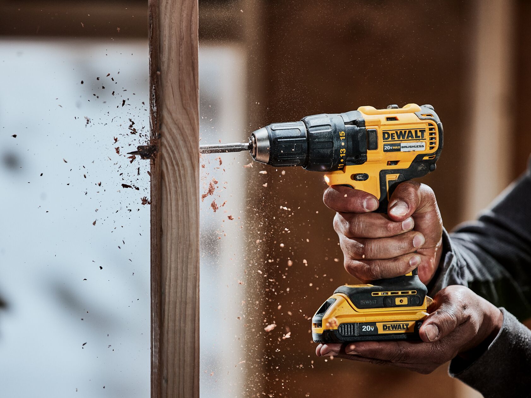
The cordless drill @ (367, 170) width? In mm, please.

221 millimeters

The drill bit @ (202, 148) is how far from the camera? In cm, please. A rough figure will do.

59 centimeters

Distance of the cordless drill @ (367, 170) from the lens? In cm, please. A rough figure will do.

66 centimeters

